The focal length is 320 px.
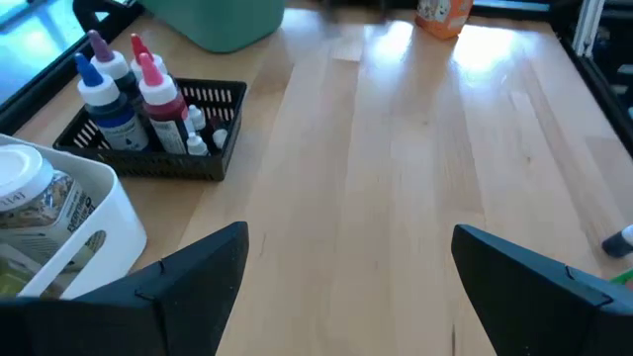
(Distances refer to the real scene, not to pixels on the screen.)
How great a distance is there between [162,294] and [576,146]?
0.472 m

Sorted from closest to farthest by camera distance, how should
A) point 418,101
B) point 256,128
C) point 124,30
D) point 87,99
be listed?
point 87,99 → point 256,128 → point 418,101 → point 124,30

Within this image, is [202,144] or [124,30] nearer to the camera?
[202,144]

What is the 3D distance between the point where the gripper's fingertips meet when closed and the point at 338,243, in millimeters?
187

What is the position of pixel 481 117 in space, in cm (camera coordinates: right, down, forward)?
(20.7, -8.2, 40.8)

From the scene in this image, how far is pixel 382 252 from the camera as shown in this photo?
11.36 inches

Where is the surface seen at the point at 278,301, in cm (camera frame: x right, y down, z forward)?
(-3.3, 9.8, 26.0)

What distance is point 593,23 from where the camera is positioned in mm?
496

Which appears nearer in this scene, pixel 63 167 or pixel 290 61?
pixel 63 167

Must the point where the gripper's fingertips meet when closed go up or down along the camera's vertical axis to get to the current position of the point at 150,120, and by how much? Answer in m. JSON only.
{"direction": "up", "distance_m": 0.075}

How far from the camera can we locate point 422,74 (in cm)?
46.0

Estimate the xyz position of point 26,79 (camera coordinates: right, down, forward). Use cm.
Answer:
(-37.7, -13.0, 40.7)

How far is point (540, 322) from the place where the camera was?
69 mm

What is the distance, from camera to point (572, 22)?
21.13 inches

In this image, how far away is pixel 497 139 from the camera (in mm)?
383

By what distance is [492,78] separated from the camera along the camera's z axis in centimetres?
46.1

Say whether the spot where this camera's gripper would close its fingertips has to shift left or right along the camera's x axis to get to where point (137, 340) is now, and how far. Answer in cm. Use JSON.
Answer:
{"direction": "left", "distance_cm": 4.1}

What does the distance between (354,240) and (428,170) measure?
0.123 m

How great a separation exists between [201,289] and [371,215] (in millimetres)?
251

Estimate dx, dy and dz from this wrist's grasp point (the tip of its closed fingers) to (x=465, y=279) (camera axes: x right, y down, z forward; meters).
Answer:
(0.035, 0.011, -0.012)

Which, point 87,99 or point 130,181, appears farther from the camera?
point 130,181

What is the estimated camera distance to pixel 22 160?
7.80 inches

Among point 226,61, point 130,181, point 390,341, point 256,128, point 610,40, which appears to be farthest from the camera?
point 610,40

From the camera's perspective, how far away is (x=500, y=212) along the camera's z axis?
0.320 m

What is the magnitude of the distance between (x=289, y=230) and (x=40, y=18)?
56.2 centimetres

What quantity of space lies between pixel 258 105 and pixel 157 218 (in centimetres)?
18.4

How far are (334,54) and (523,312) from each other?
0.469m
